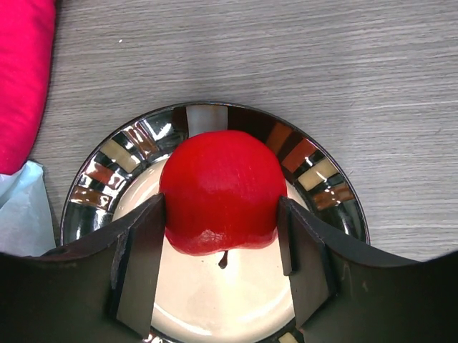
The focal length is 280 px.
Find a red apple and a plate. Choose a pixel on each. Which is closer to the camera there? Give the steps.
Red apple: pixel (223, 185), depth ≈ 13.7 cm
Plate: pixel (240, 303), depth ≈ 21.9 cm
Compare the depths: 13.7 < 21.9
Closer to the camera: red apple
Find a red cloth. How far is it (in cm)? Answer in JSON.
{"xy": [27, 21], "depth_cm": 18.6}
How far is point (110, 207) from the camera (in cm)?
20.7
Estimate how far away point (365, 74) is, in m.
0.194
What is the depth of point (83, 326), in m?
0.069
